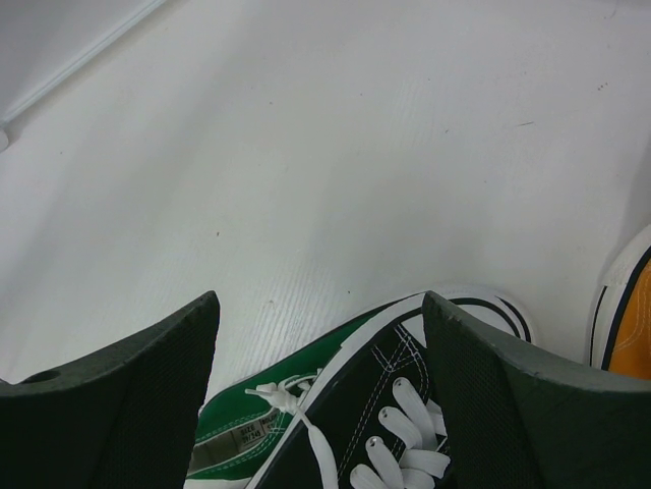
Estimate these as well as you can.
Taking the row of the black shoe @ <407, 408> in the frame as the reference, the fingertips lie above it.
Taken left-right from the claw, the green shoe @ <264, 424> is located 3.7 cm to the left.
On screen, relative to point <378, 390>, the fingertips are higher.
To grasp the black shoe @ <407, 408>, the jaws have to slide right.
